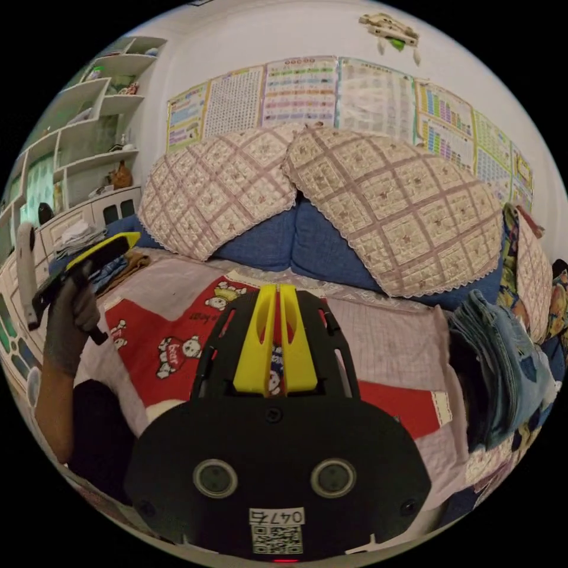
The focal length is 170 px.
Question: What depth would a depth sensor at the camera report for the spot at pixel (280, 262)?
A) 91 millimeters
B) 363 millimeters
C) 182 millimeters
D) 725 millimeters
Answer: D

Question: How far into the scene is the spot at pixel (231, 197), counting from the camera?
A) 638 millimeters
B) 295 millimeters
Answer: A

Question: closer to camera: the spot at pixel (181, 294) or the spot at pixel (413, 340)?
A) the spot at pixel (181, 294)
B) the spot at pixel (413, 340)
Answer: B

Question: Of the spot at pixel (361, 322) and the spot at pixel (364, 268), which lies nearer to the camera?
A) the spot at pixel (364, 268)
B) the spot at pixel (361, 322)
Answer: B

Question: Along the viewing direction, how far away is the spot at pixel (367, 206)?
A) 515 millimeters
B) 831 millimeters
Answer: A

